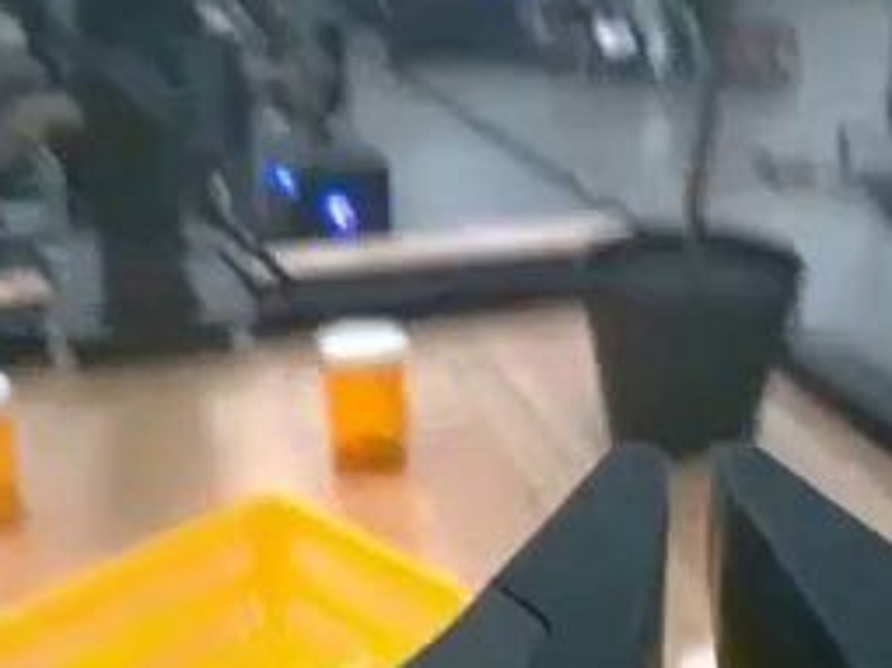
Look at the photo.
The plant pot is roughly 96 mm across.
Relative to the camera, the basket near x=257, y=617 sits at a depth of 436 mm.
